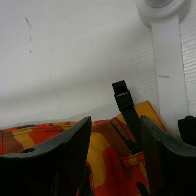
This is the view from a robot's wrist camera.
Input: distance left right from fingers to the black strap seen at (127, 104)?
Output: right by 0.012 meters
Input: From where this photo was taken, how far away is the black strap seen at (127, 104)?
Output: 0.170 meters
